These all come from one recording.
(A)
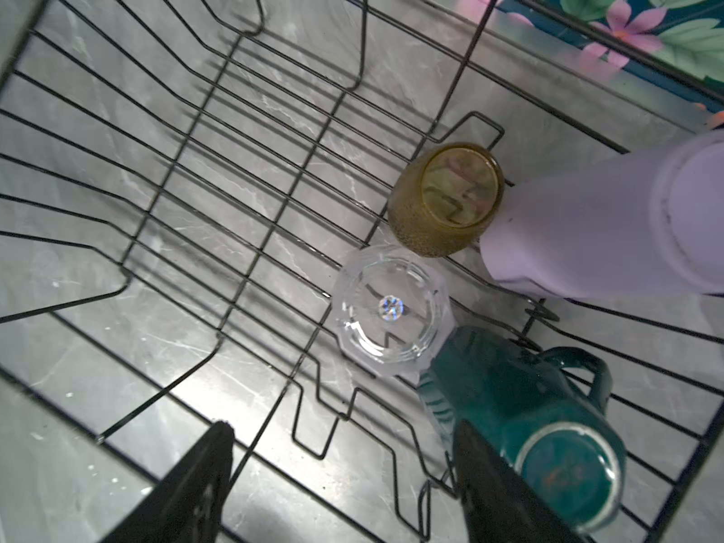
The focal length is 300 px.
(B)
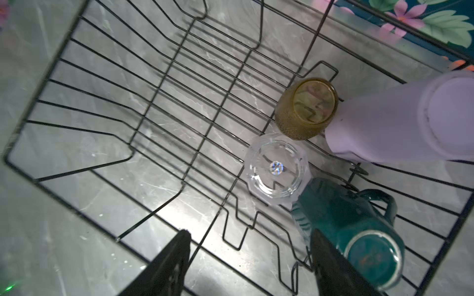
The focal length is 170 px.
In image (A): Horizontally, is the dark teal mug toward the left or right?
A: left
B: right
B
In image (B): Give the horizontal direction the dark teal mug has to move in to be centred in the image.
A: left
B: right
A
